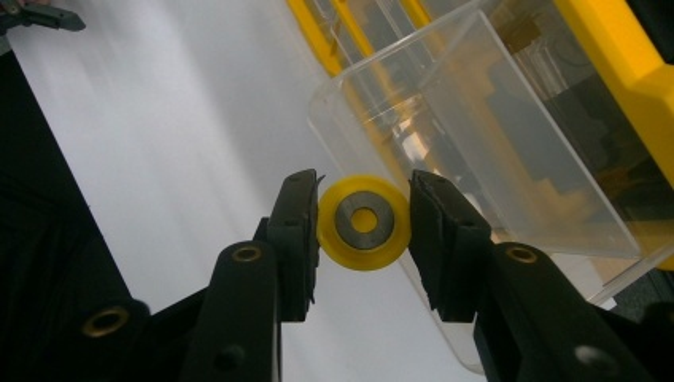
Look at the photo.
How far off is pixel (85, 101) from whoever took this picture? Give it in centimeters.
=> Approx. 39.6 centimeters.
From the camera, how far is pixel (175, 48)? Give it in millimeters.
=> Approx. 417 millimeters.
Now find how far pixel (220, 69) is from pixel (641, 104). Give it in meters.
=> Approx. 0.406 meters.
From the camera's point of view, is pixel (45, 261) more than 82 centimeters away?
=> No.
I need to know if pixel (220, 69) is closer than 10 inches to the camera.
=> No.
